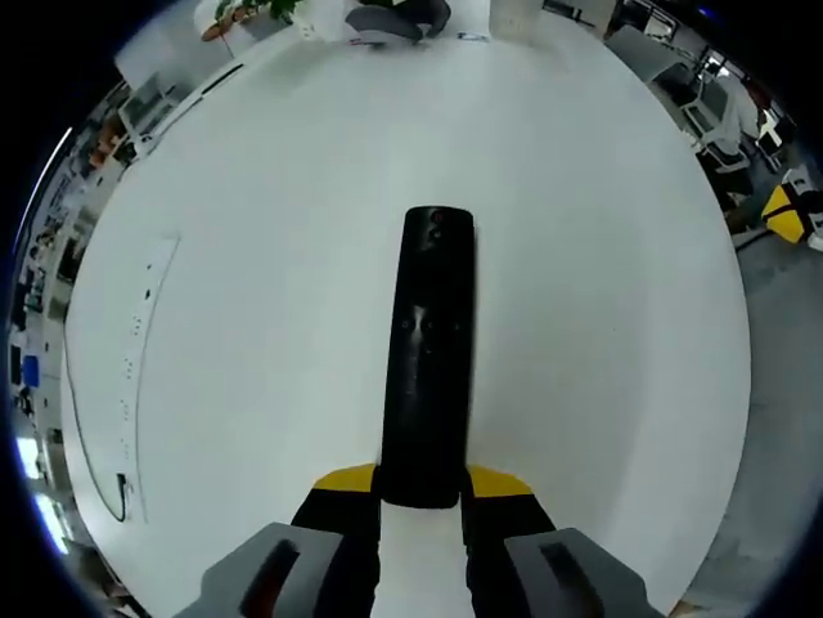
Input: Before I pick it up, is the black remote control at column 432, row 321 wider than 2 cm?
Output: yep
